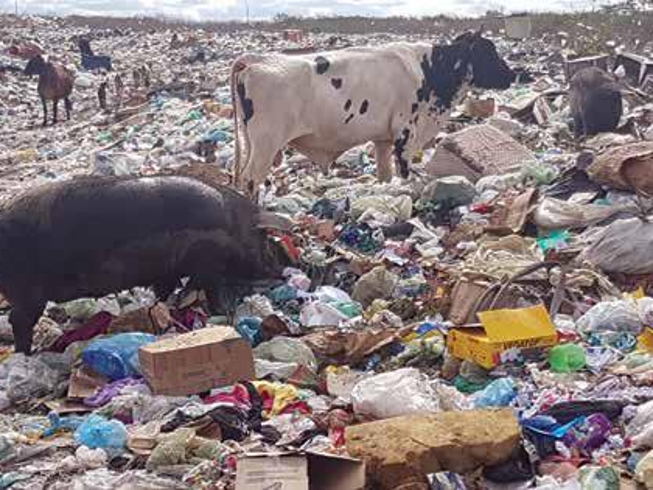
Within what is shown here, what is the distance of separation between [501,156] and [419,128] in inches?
38.6

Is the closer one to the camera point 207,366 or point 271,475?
point 271,475

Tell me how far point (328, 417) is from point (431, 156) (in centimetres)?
568

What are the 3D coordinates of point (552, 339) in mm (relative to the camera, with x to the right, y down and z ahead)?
(1109, 465, 4449)

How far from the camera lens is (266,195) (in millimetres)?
8836

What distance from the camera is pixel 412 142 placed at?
8.99m

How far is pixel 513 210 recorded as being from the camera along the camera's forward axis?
678cm

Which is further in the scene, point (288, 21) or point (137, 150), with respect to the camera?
point (288, 21)

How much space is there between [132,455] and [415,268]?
3.04 meters

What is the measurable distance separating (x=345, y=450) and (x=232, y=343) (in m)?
1.15

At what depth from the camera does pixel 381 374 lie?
431 cm

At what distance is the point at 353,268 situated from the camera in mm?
6238

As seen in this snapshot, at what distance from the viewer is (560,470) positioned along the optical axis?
3.35 metres

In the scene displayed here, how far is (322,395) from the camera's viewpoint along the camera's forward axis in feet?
14.2

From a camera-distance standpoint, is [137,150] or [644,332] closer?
[644,332]

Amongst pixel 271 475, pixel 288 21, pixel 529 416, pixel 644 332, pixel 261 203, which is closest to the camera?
pixel 271 475

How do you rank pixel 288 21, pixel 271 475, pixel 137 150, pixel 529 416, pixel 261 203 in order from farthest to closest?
pixel 288 21 > pixel 137 150 > pixel 261 203 > pixel 529 416 > pixel 271 475

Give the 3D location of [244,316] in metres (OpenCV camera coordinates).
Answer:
(-0.49, 0.43, 5.47)

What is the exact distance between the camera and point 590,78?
9445 mm

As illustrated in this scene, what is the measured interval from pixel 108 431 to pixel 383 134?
5569 mm

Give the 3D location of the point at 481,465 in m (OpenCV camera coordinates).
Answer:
(0.58, 0.82, 3.38)

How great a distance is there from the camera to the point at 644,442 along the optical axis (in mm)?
3455

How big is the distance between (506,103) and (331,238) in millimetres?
6541
